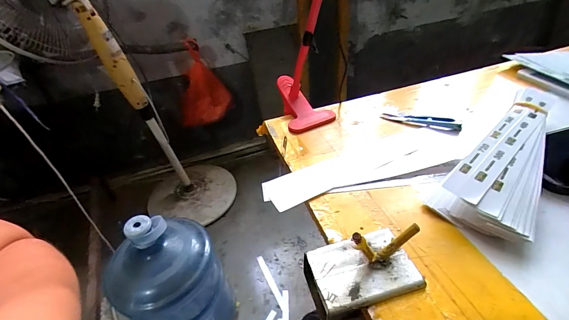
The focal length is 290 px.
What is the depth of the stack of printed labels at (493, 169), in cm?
31.3
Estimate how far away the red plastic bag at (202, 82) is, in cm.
130.8
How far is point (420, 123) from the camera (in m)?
0.39
